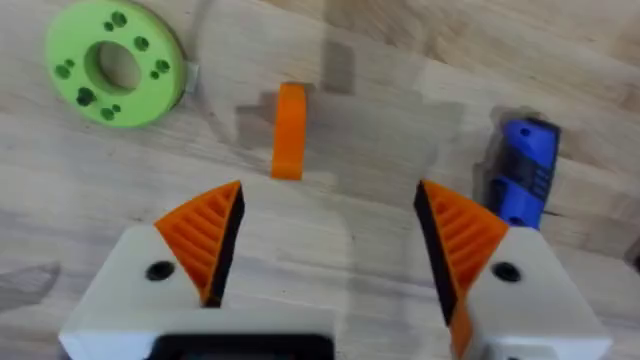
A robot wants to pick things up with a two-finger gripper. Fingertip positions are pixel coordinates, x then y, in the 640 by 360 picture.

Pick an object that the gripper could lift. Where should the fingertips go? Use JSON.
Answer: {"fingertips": [[258, 129], [319, 134]]}

